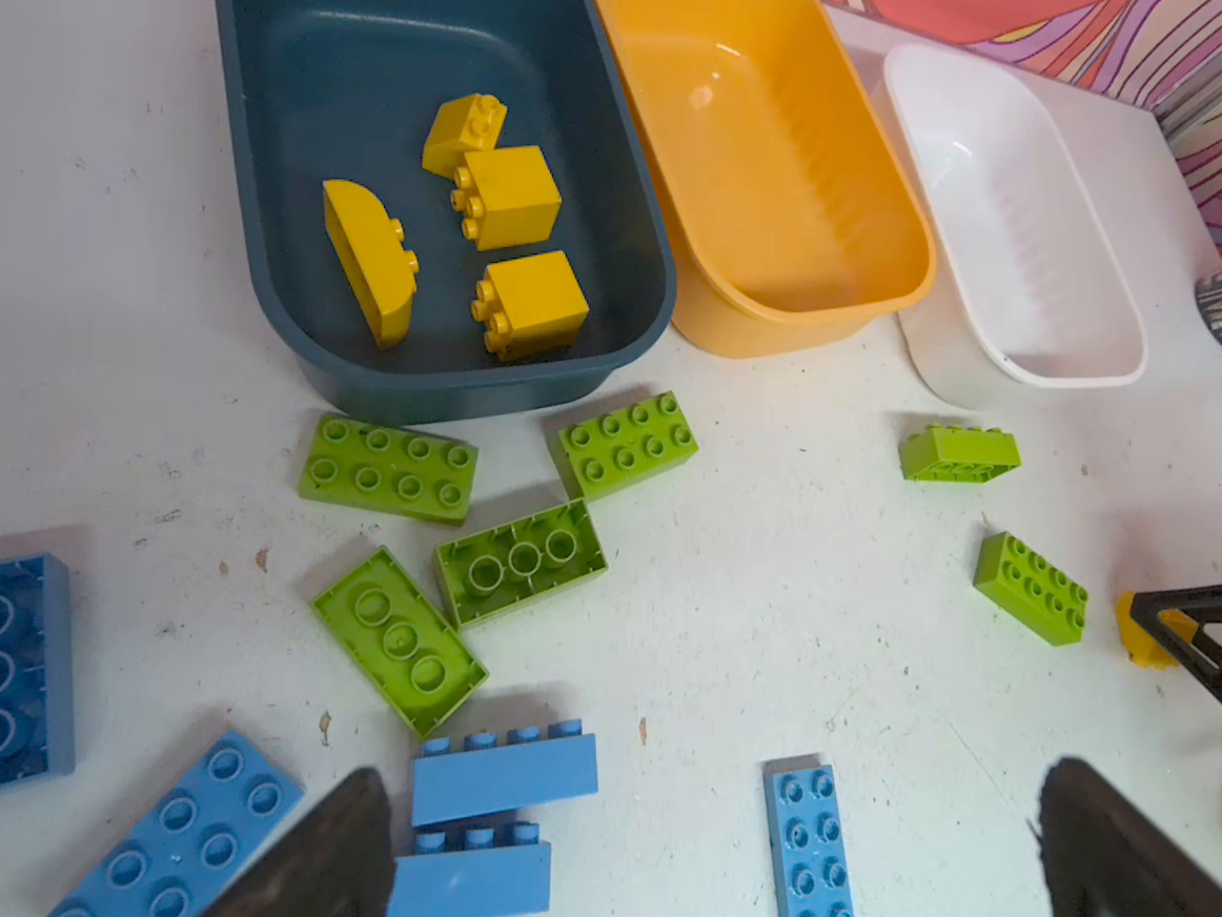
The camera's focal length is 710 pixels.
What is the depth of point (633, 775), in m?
0.30
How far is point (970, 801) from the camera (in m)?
0.36
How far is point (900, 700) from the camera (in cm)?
36.2
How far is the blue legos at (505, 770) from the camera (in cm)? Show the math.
Physical size: about 6.3 cm
Edges: (412, 787), (595, 755)
Size in the image = sqrt((595 - 412)^2 + (787 - 755)^2) = 186 px
Distance = focal length * physical size / size in the image = 710 * 6.3 / 186 = 24.0 cm
